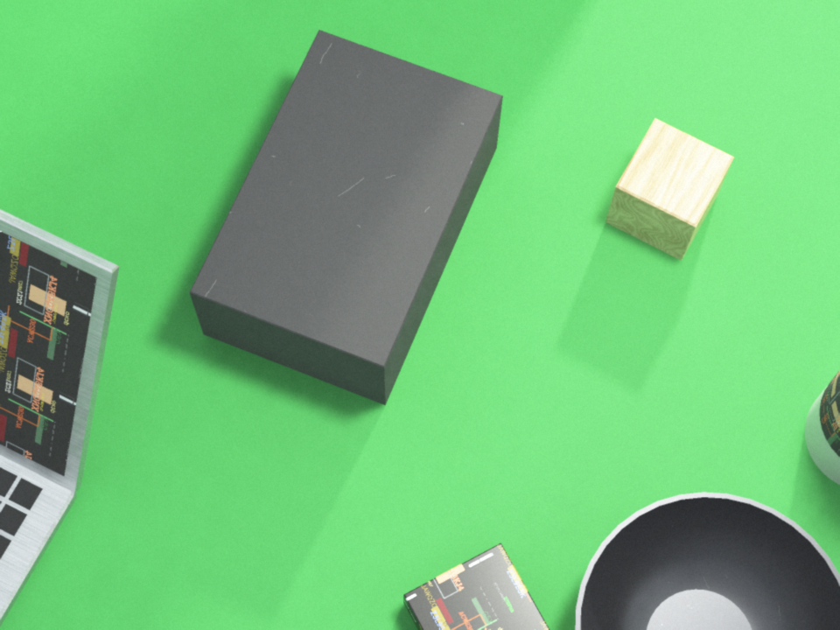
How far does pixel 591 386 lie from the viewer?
3.490 feet

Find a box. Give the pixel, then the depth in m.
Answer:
(348, 216), 1.021 m

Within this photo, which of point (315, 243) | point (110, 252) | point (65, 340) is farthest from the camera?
point (110, 252)

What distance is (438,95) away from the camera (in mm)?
1054

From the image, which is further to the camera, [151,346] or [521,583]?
[151,346]

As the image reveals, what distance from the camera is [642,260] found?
1097mm

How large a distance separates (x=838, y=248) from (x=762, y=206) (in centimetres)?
6.0

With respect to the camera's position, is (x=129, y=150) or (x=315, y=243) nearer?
(x=315, y=243)

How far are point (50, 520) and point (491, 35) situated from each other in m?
0.468

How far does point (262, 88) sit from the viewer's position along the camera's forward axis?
1143mm

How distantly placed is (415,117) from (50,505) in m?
0.347

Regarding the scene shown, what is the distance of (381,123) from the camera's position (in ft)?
3.430

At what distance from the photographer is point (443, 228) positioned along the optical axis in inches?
40.11

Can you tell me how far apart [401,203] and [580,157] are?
0.545 ft

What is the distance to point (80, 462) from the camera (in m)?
1.005

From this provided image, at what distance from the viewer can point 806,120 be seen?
3.733 feet

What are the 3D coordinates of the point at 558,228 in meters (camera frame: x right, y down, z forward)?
(0.097, -0.060, 1.105)

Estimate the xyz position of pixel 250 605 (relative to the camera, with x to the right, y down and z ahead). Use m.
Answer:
(-0.108, 0.185, 1.008)
